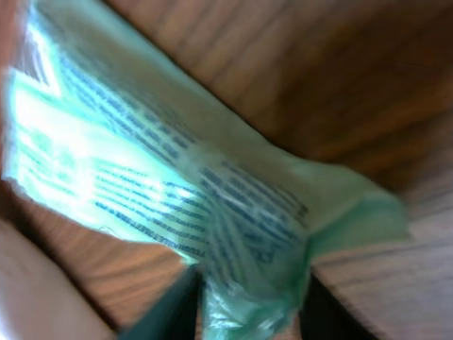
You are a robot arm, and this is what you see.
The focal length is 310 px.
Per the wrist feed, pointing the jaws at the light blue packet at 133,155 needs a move up.
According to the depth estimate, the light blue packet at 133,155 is 9.2cm from the camera.
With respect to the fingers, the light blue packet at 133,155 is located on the left.
